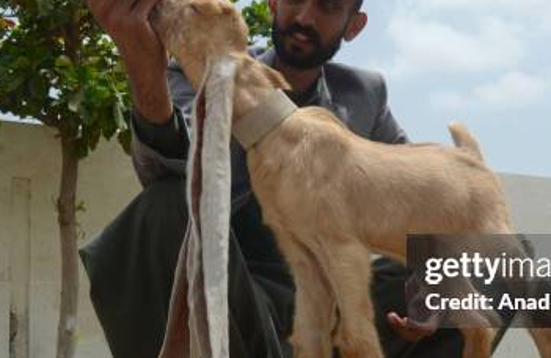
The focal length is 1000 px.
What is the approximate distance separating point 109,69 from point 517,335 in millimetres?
5670

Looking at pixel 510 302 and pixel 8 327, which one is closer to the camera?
pixel 510 302

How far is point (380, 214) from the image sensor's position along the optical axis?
255 cm

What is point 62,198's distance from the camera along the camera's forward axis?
7138 mm

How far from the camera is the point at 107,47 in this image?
742 cm

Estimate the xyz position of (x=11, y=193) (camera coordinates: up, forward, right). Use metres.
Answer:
(-0.11, 7.65, -2.00)

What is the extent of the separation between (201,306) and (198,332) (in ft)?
0.24

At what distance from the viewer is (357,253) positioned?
245 cm

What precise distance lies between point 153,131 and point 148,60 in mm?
324

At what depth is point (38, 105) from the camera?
690cm

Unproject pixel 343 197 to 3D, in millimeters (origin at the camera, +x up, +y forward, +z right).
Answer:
(-45, 2499, 170)

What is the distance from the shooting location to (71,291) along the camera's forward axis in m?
7.09

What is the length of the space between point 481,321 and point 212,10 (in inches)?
52.8

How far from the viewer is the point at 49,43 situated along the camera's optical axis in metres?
7.11

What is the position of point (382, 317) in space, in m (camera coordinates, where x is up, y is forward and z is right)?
(-0.50, 3.55, 0.38)

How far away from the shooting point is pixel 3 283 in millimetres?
7565

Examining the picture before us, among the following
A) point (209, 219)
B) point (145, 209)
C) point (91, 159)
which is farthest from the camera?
point (91, 159)

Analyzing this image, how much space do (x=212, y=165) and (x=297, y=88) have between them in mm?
1395

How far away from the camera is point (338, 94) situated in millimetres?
3924

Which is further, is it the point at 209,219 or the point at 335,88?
the point at 335,88

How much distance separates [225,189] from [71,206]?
4897 millimetres

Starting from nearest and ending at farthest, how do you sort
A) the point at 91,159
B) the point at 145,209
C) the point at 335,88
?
the point at 145,209, the point at 335,88, the point at 91,159
